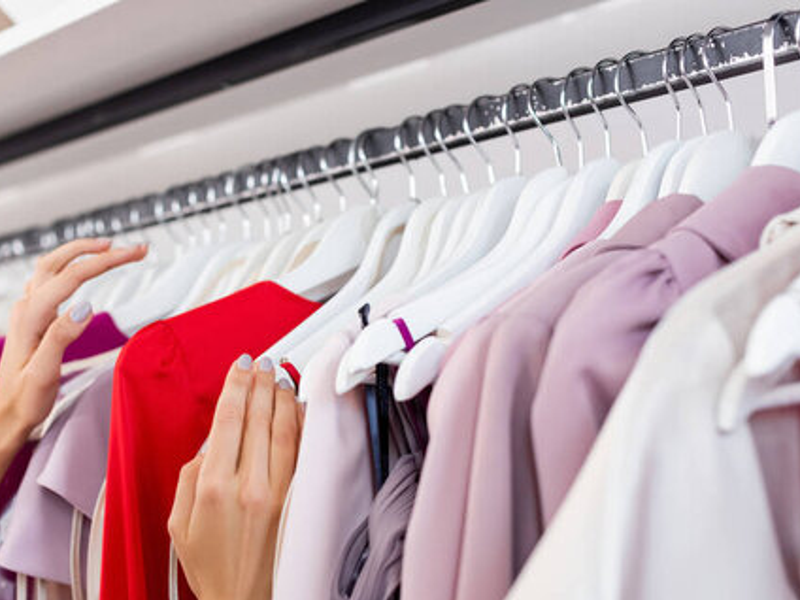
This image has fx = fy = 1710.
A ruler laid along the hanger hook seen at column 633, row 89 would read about 7 cm.
